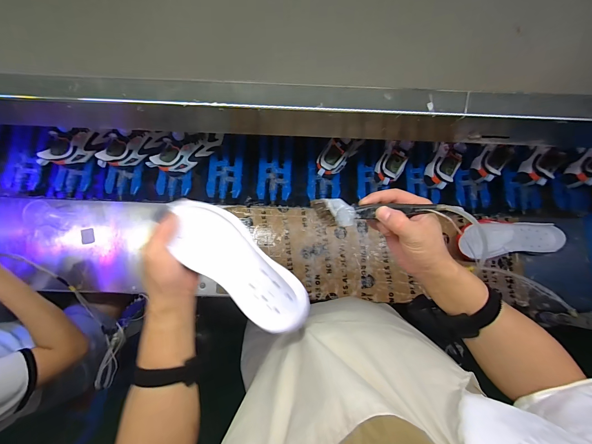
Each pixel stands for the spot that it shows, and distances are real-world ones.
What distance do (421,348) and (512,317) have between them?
0.128 metres

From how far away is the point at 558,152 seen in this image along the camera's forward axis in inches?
27.27

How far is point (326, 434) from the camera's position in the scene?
8.41 inches

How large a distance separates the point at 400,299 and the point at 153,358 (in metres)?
0.559

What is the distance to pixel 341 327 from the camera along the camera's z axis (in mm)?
375

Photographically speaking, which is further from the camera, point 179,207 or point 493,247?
point 493,247

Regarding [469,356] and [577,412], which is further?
[469,356]

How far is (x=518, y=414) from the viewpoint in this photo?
254mm

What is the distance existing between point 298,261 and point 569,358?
1.651 feet

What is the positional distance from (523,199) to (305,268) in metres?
0.637

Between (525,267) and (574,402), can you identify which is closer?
(574,402)

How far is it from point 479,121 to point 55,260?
1175 millimetres

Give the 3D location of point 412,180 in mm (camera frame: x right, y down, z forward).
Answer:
(331, -117, 803)

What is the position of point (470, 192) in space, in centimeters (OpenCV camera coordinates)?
(49.6, -8.3, 80.7)

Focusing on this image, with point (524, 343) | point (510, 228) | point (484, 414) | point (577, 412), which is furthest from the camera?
point (510, 228)

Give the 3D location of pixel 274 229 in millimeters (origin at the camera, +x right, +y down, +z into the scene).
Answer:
(-54, 19, 733)

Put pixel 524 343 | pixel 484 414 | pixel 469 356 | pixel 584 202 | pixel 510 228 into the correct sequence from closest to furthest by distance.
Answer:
pixel 484 414
pixel 524 343
pixel 469 356
pixel 510 228
pixel 584 202

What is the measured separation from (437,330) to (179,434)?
0.379 m

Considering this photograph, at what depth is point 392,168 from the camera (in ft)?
2.404

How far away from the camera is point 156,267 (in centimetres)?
36.7

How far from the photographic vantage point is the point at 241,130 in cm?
79.3

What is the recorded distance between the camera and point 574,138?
21.93 inches

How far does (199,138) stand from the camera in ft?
2.483
